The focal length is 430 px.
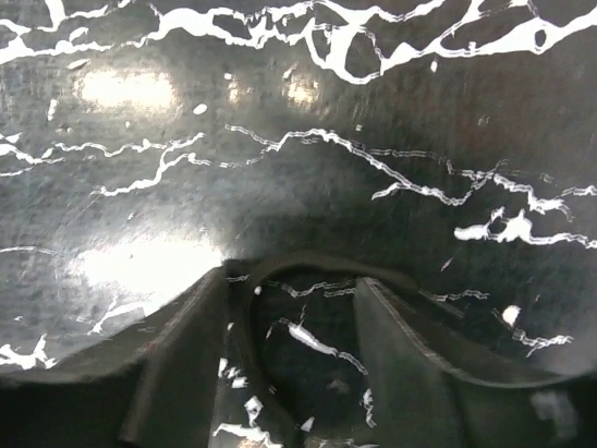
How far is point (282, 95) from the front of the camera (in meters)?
0.152

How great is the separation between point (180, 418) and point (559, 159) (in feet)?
0.480

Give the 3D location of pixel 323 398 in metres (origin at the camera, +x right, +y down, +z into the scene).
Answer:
(0.009, 0.064, 0.154)

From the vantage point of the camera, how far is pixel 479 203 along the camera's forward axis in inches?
5.95

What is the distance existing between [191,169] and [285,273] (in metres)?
0.050

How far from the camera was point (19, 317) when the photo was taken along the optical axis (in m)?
0.156

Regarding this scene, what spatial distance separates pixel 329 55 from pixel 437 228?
0.072 meters

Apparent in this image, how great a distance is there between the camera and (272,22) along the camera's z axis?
15.1cm

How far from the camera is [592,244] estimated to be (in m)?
0.151

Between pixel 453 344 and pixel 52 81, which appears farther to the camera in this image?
pixel 52 81

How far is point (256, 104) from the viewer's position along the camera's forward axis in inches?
5.98

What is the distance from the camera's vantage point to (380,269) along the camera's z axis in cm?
15.3

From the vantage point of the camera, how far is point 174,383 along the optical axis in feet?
0.281

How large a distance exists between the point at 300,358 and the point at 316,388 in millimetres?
13

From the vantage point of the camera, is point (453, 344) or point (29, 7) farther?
point (29, 7)

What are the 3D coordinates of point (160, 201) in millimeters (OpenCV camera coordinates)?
(-50, -8, 154)

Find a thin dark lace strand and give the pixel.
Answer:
[299,259]
